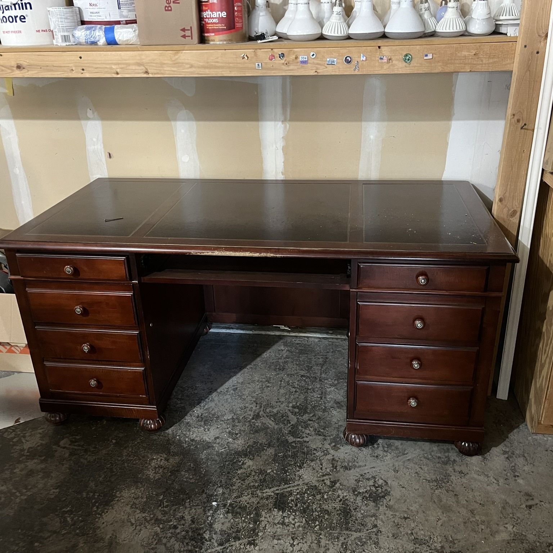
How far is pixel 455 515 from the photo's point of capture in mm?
1650

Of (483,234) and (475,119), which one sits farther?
(475,119)

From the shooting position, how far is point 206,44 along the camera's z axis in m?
1.75

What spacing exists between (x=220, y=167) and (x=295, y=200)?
0.48m

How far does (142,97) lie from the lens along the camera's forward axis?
2.25 meters

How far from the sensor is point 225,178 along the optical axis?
2350mm

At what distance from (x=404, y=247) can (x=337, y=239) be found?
209 millimetres

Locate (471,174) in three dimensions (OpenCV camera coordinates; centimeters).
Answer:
(81, -42, 219)

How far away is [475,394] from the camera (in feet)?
5.85

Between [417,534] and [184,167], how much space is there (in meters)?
1.70

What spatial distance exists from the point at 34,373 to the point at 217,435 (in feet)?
3.16

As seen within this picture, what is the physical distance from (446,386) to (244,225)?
0.88 m

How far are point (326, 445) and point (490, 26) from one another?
1542 mm

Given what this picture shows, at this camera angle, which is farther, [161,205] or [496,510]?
[161,205]

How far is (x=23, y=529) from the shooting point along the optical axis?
164cm

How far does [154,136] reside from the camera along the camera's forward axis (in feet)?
7.59

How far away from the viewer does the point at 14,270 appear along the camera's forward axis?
181cm

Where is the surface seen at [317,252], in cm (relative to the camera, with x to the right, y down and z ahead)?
(12, -7, 160)

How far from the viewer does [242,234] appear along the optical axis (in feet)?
5.68

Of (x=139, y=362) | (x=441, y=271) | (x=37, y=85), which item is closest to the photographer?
(x=441, y=271)

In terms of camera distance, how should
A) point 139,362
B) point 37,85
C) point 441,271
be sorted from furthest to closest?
1. point 37,85
2. point 139,362
3. point 441,271

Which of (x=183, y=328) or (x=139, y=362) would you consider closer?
(x=139, y=362)

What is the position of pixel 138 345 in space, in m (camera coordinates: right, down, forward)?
(-0.49, 0.25, 1.89)
